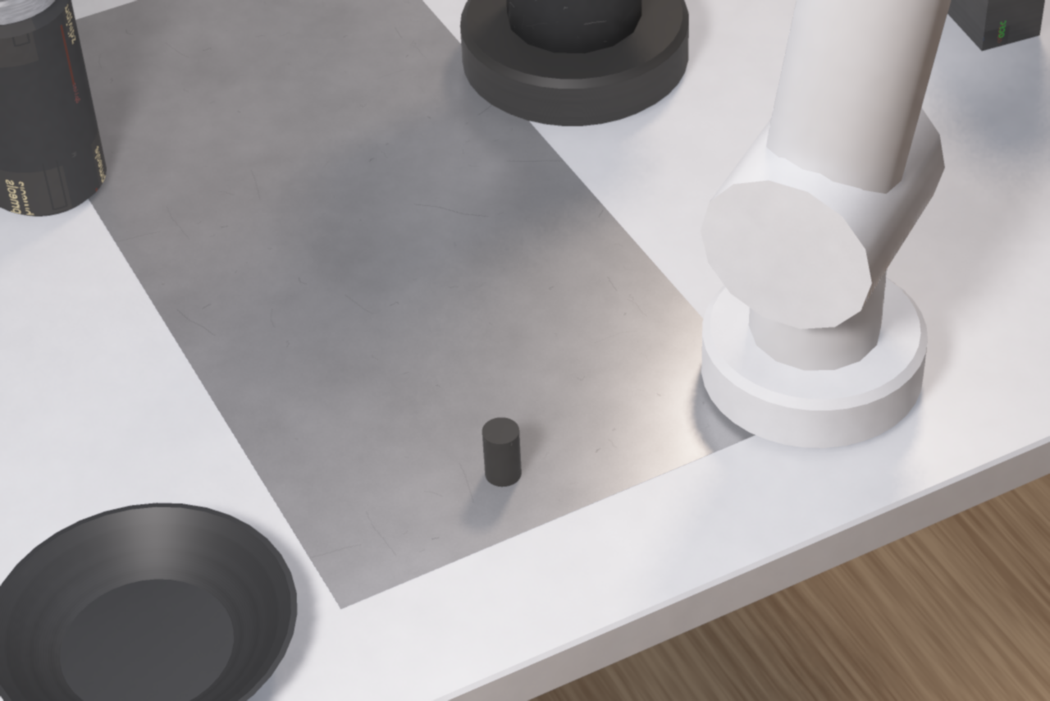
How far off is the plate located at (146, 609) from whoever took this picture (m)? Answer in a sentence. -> The plate located at (146, 609) has a depth from the camera of 1.080 meters.
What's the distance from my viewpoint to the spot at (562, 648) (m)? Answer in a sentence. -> The spot at (562, 648) sits 1.061 meters from the camera.
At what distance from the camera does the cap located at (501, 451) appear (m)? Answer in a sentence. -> Measured from the camera, the cap located at (501, 451) is 1.117 meters away.
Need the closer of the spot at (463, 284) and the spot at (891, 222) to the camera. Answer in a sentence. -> Between the spot at (463, 284) and the spot at (891, 222), the one closer to the camera is the spot at (891, 222).
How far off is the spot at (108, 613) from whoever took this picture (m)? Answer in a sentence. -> By my estimate, the spot at (108, 613) is 1.079 meters from the camera.
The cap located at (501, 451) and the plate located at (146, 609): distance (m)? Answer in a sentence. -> Measured point to point, the cap located at (501, 451) and the plate located at (146, 609) are 0.189 meters apart.
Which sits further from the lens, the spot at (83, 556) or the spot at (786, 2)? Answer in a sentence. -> Checking the spot at (786, 2) against the spot at (83, 556), the farther from the camera turns out to be the spot at (786, 2).
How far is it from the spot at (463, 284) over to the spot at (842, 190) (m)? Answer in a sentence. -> Taking depth into account, the spot at (463, 284) and the spot at (842, 190) are 0.272 meters apart.
